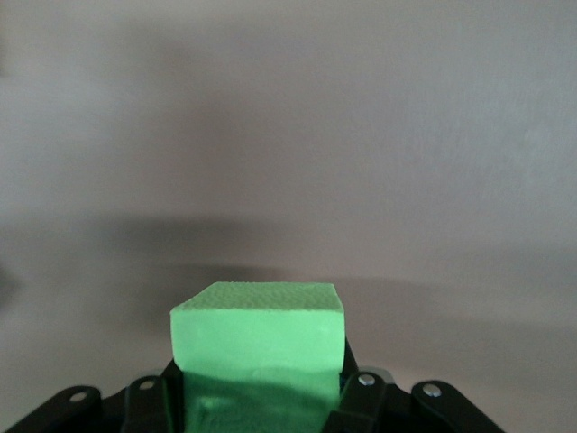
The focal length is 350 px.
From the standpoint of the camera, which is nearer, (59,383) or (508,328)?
(508,328)

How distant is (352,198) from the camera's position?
26.6 centimetres

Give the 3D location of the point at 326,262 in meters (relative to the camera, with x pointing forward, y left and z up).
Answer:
(0.274, -0.028, -0.035)

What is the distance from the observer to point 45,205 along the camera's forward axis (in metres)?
0.309

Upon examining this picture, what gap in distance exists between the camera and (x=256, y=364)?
4.61 inches

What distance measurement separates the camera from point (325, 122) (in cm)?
26.3

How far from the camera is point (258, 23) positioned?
0.262 m

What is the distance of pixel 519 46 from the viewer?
0.236 m

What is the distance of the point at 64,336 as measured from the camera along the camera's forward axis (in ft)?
1.052

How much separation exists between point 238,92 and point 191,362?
8.31 inches

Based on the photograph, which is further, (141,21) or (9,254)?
(9,254)

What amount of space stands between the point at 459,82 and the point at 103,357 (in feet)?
1.226

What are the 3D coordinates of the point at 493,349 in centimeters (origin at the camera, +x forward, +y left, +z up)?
(26.0, -15.3, -9.9)

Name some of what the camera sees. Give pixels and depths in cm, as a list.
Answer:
- green block [257,348]: 11.7 cm

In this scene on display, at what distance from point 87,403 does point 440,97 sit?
262 mm

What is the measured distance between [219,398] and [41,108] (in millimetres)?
307

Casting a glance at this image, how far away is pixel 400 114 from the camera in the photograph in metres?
0.253

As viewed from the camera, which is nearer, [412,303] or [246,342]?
[246,342]
